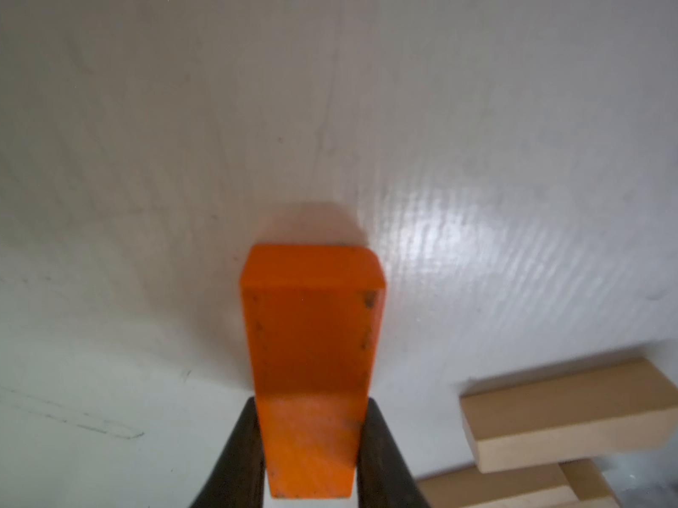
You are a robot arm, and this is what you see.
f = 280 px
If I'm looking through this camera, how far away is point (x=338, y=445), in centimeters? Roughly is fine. 8 cm
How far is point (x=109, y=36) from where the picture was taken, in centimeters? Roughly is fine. 4 cm
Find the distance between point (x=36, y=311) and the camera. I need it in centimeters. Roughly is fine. 7 cm
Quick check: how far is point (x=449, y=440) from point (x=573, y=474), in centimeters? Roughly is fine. 7 cm
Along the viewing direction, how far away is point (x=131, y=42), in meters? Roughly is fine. 0.04 m
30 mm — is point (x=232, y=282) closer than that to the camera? nope
